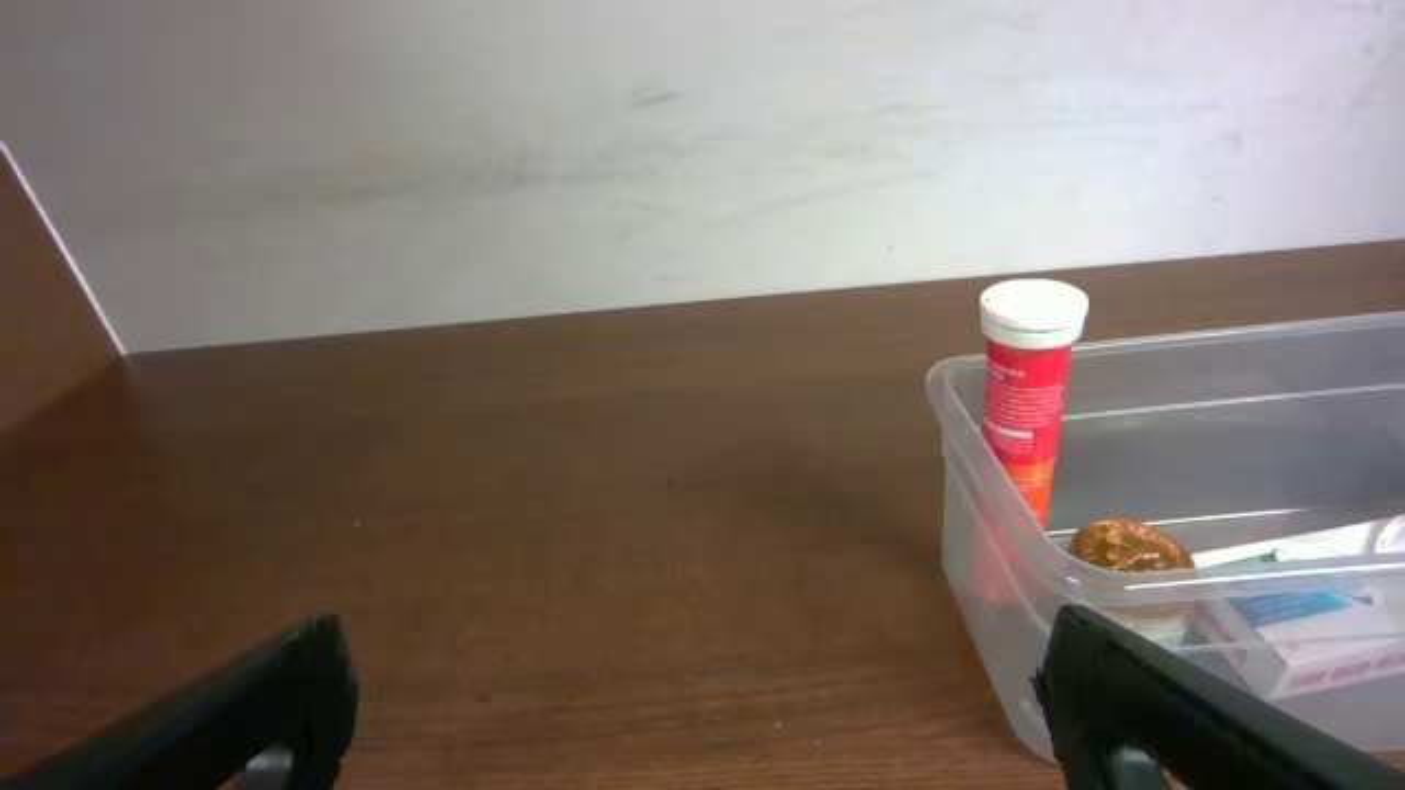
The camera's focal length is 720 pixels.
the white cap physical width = 1.3 inches
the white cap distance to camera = 9.5 inches
